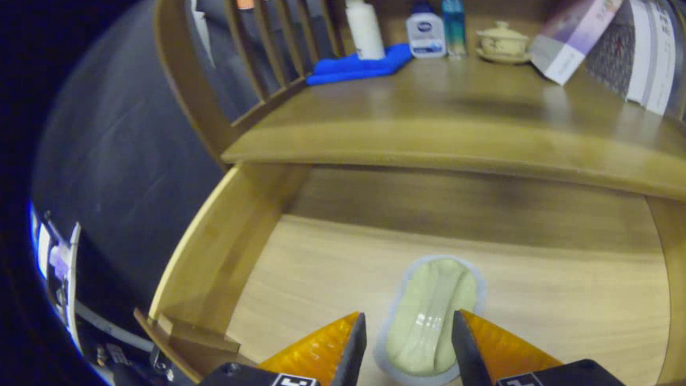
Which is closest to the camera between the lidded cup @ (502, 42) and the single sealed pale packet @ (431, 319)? The single sealed pale packet
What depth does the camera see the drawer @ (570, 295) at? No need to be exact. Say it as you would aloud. Fourteen centimetres
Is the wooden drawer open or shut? It's open.
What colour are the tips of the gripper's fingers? The gripper's fingertips are orange.
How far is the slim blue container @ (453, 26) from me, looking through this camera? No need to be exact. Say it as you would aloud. Twenty-nine centimetres
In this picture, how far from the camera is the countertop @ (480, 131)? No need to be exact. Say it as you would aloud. Sixteen centimetres
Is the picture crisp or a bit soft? A bit soft and hazy.
